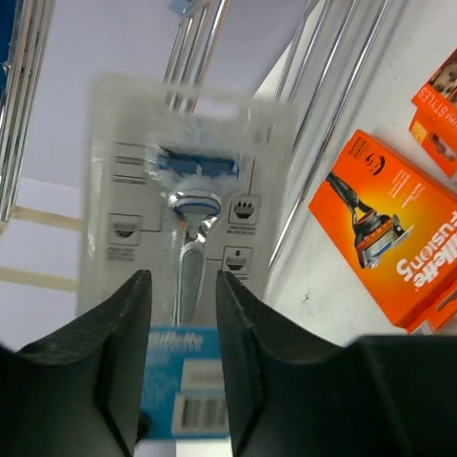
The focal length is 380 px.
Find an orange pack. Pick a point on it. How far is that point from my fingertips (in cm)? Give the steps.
Where the fingertips would meet: pixel (177, 274), depth: about 14.9 cm
Orange pack: pixel (413, 242), depth: about 29.2 cm
Forward = object depth - fingertip depth = 29.2 - 14.9 = 14.3 cm
Right of the fingertips: about 18.3 cm
Down from the fingertips: about -0.7 cm
Total distance = sqrt(forward^2 + right^2 + down^2) = sqrt(14.3^2 + 18.3^2 + (-0.7)^2) = 23.2 cm
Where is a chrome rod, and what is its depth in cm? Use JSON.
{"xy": [371, 33], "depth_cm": 41.4}
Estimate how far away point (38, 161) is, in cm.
83.2
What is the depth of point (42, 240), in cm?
81.5
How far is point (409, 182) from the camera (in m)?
0.306
